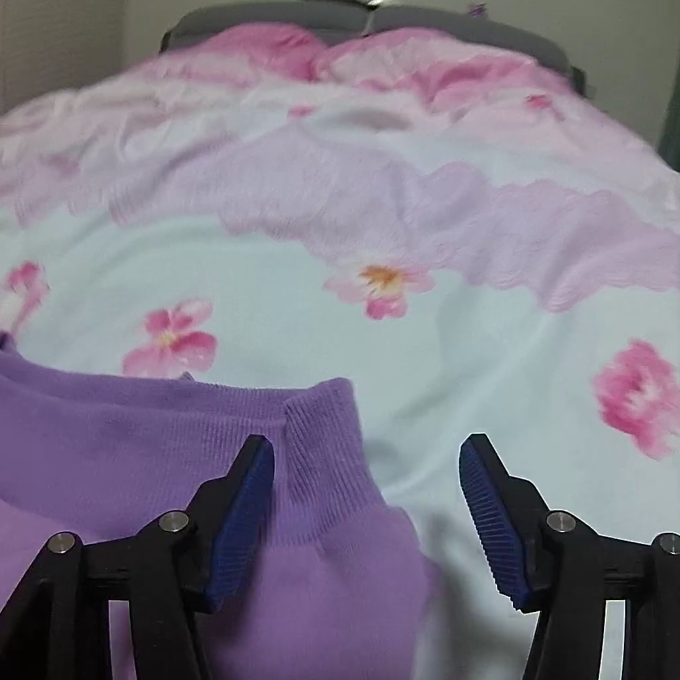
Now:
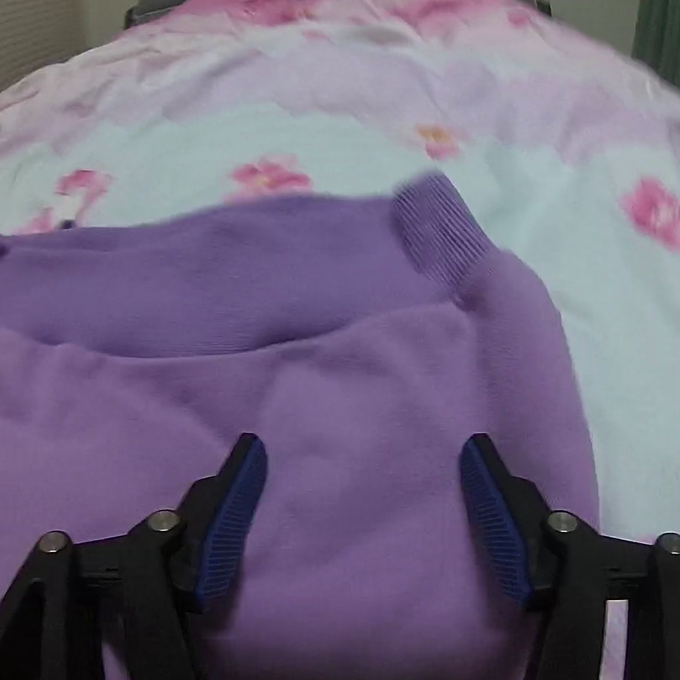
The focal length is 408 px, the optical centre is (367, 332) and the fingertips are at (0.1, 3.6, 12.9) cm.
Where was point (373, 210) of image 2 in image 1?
[263, 415]
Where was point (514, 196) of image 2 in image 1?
[462, 369]
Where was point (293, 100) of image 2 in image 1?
[240, 215]
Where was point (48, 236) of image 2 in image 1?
out of view
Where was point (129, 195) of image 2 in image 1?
[55, 315]
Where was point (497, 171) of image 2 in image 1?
[447, 335]
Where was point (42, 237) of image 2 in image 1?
out of view
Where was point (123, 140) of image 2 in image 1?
[69, 238]
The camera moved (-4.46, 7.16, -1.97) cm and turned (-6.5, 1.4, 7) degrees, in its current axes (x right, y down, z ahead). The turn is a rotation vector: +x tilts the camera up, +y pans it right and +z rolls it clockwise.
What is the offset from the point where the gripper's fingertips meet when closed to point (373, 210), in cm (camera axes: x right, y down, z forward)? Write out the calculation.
In image 1: (263, 415)
Lens distortion: small
With the camera's turn undone = (263, 415) rotated by (6.5, -1.4, -7) degrees = (262, 381)
Parallax in y = 381 − 210 = 171 px
Pixels from centre = 381 − 332 = 49 px
Depth = (focal length × move down − pixels from centre × move ahead) ÷ parallax = (408 × 7.16 − 49 × (-1.97)) ÷ 171 = (2921.28 − (-96.53)) ÷ 171 = 3017.81 ÷ 171 = 17.6 cm
Right of the camera = (x − centre x) × depth ÷ focal length = (373 − 367) × 17.6 ÷ 408 = 0.3 cm
Down from the camera = (y − centre y) × depth ÷ focal length = (210 − 332) × 17.6 ÷ 408 = -5.3 cm
Offset = (right, down, depth) − fingertips = (0.3, -5.3, 17.6) − (0.1, 3.6, 12.9) = (0.2, -8.9, 4.7) cm
Would closing now pinch that exact spot? no
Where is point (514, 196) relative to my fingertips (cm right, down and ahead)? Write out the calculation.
In image 1: (462, 369)
Lens distortion: too large to triangulate
Depth ≈ 21.9 cm
Right of the camera ≈ 8.7 cm
Down from the camera ≈ -8.0 cm
Offset = (right, down, depth) − fingertips = (8.7, -8.0, 21.9) − (0.1, 3.6, 12.9) = (8.6, -11.6, 9.0) cm
Would closing now pinch that exact spot? no
